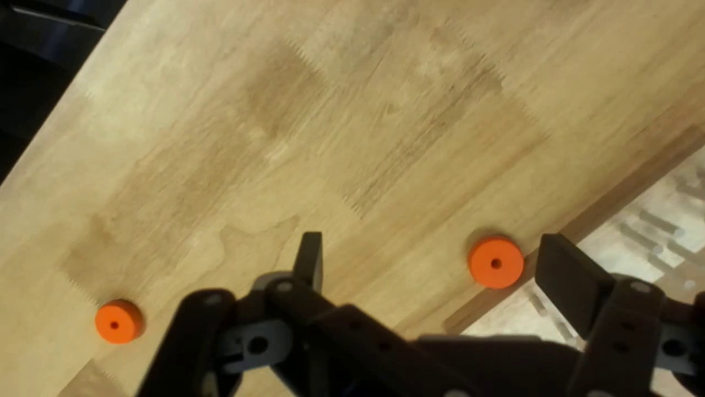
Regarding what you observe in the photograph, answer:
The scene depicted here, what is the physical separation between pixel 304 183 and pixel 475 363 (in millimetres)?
221

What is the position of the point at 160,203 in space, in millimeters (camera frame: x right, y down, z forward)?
(-150, 1, 313)

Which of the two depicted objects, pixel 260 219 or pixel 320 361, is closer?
pixel 320 361

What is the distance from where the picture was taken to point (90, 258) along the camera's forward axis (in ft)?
1.093

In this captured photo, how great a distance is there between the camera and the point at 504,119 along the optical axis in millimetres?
266

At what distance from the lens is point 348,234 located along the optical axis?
0.299 metres

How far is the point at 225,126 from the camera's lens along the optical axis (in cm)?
29.1

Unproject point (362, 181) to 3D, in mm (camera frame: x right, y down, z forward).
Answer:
(6, -14, 288)

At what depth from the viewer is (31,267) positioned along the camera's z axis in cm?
34.2

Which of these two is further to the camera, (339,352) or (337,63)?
(337,63)

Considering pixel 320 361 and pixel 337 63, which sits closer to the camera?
pixel 320 361

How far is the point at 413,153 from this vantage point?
0.916ft

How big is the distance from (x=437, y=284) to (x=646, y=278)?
13.8 centimetres

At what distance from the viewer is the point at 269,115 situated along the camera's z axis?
0.286 meters

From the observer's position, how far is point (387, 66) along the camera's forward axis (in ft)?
0.877

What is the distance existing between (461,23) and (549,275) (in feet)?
0.573

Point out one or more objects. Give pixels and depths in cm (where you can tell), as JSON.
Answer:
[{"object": "pale wooden stand", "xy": [655, 201], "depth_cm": 26.4}, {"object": "round orange ring", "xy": [505, 271]}]

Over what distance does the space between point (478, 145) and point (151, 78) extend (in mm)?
235
